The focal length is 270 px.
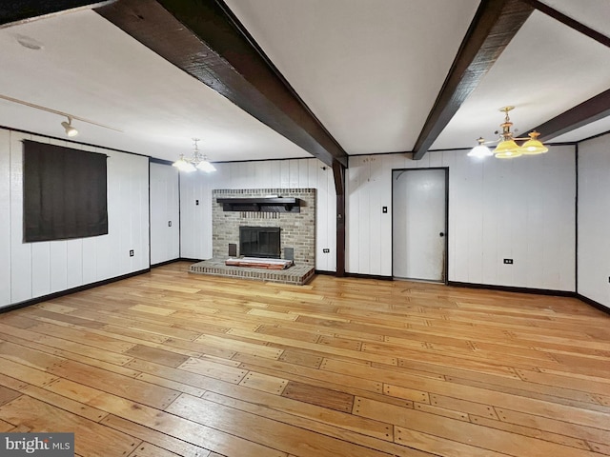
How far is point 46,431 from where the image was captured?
167 cm

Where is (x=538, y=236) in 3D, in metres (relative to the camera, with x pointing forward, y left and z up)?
(4.25, -3.66, -0.13)

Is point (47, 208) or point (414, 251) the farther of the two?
point (414, 251)

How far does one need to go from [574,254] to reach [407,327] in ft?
10.3

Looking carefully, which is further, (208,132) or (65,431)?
(208,132)

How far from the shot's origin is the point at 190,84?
2094 millimetres

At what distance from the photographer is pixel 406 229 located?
16.8ft

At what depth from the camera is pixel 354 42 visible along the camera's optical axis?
1551mm

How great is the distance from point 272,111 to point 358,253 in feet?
12.3

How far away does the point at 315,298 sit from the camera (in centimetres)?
407

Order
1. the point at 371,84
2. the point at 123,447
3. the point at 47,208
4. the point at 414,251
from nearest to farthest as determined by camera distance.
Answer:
the point at 123,447 → the point at 371,84 → the point at 47,208 → the point at 414,251

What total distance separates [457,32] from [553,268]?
174 inches

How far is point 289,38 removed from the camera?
1500 millimetres

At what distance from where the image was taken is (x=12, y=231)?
360 cm

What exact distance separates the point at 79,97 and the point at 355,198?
4.13 meters

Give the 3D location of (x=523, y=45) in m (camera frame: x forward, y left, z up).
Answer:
(1.56, -1.27, 1.06)

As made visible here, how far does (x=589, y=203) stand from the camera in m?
3.80

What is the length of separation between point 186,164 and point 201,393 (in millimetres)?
3165

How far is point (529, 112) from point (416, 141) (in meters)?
1.39

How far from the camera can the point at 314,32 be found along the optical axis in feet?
4.77

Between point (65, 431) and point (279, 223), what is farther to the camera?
point (279, 223)

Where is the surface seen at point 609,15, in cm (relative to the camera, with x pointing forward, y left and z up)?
(123, -139, 97)

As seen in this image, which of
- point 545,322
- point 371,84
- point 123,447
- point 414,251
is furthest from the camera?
point 414,251
